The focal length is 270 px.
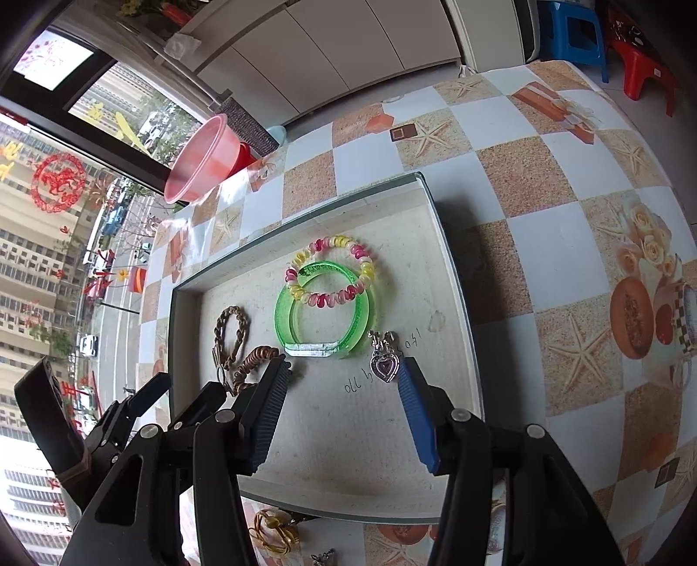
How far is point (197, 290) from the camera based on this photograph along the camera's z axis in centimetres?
28.4

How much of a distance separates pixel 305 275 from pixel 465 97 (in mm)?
233

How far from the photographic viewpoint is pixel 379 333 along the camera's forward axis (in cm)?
16.7

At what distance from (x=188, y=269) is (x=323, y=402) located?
27.2 cm

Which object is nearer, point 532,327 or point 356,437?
point 532,327

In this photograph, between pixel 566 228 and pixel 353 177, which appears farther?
pixel 353 177

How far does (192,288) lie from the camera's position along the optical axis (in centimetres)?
28.0

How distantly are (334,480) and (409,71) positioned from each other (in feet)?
4.705

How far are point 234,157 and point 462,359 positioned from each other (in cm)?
95.0

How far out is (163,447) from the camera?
6.3cm

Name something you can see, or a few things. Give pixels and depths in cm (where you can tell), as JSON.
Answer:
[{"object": "gold trinket", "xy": [272, 533]}, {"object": "heart pendant", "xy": [384, 367], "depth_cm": 16.5}]

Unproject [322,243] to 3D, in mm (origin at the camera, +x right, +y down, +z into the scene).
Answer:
(-15, -43, 210)

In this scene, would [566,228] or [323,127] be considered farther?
[323,127]

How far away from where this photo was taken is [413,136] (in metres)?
0.206

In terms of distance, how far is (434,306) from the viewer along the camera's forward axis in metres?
0.164

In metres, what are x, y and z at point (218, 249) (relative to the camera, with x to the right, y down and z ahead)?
(-0.151, -0.060, 0.304)

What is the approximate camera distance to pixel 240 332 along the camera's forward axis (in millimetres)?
234

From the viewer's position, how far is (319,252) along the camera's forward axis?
0.218m
